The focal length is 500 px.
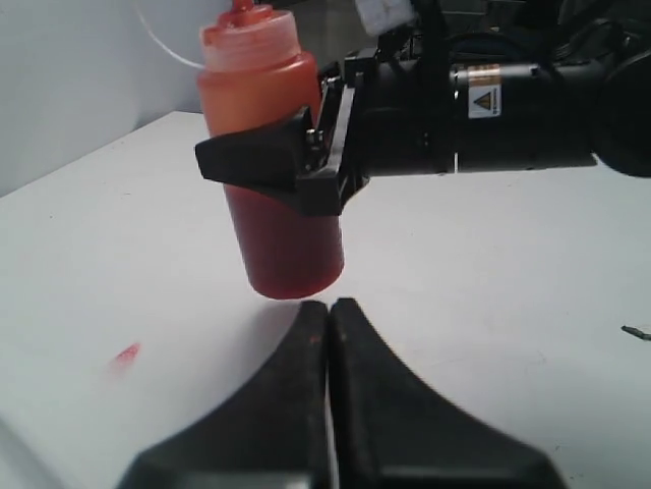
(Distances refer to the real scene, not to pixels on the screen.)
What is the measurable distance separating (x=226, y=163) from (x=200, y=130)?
0.497 m

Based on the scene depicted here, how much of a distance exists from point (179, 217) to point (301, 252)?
0.799 ft

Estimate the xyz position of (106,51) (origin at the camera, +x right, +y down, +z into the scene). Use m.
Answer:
(-0.283, -0.222, 0.657)

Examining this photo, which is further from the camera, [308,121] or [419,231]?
[419,231]

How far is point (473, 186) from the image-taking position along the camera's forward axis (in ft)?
1.802

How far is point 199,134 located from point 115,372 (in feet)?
1.479

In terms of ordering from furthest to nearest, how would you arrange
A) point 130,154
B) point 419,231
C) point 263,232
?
1. point 130,154
2. point 419,231
3. point 263,232

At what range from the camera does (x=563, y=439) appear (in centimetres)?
27.7

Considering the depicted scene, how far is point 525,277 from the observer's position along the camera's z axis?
40.4 cm

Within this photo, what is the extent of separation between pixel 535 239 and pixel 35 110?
0.550 m

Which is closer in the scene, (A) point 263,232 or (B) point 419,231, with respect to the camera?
(A) point 263,232

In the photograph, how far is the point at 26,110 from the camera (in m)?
0.563

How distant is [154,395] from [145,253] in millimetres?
169

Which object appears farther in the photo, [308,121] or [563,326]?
[563,326]

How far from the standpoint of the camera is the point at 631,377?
12.36 inches

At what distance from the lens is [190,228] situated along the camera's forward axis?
1.592 feet

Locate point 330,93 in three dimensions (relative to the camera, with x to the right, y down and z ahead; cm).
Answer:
(0.3, -6.8, 26.4)

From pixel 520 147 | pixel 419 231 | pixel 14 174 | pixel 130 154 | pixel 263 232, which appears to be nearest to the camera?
pixel 520 147

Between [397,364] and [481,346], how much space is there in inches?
10.69

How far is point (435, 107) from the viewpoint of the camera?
24.1cm

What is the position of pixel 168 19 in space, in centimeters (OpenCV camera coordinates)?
(-22.9, -29.7, 74.3)

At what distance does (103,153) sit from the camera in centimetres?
66.1

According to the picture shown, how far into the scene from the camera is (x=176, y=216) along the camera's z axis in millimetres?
506
